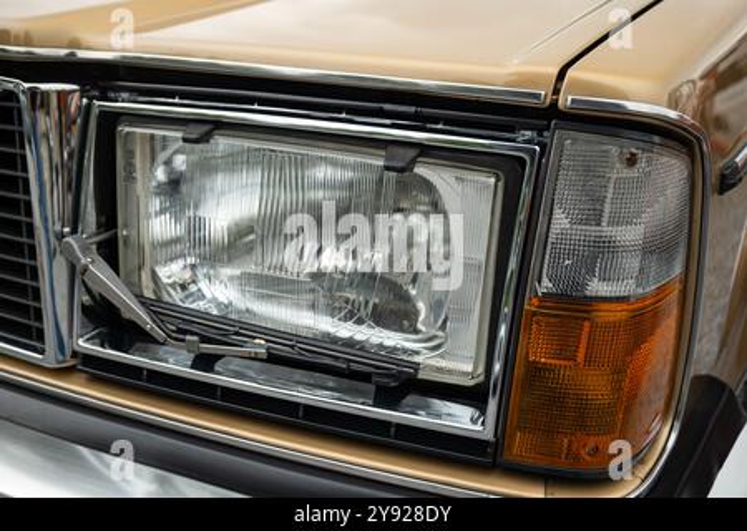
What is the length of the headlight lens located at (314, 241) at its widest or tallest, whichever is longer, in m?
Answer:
Somewhere around 0.290 meters.
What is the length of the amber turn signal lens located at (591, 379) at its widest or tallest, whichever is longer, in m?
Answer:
Somewhere around 0.172 meters.
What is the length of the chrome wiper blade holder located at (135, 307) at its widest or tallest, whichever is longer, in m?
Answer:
Somewhere around 0.180 meters.
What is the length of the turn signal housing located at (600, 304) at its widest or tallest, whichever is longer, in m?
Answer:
Somewhere around 0.233 meters.
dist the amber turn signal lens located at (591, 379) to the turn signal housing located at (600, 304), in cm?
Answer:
They're about 5.5 centimeters apart.
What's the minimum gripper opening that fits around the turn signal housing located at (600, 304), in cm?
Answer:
10.5 centimeters or so.
